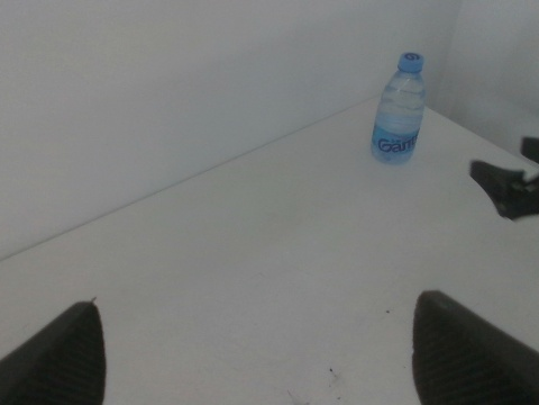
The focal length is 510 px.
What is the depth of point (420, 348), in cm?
11.4
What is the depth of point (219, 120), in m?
0.749
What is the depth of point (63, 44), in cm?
55.3
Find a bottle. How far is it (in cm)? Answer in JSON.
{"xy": [399, 96], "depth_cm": 69.3}
